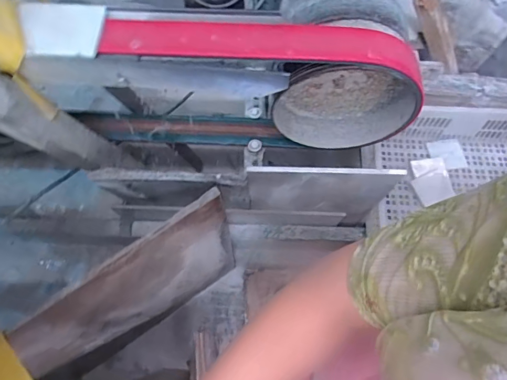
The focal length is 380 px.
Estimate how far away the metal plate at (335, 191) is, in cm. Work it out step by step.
Edges: (246, 169), (406, 173)
Actual size ≈ 37.3 cm
Size in pixels = √((406 - 246)² + (173 - 169)²) = 160 px
Distance = focal length · actual size / size in pixels = 380 · 37.3 / 160 = 88.6 cm
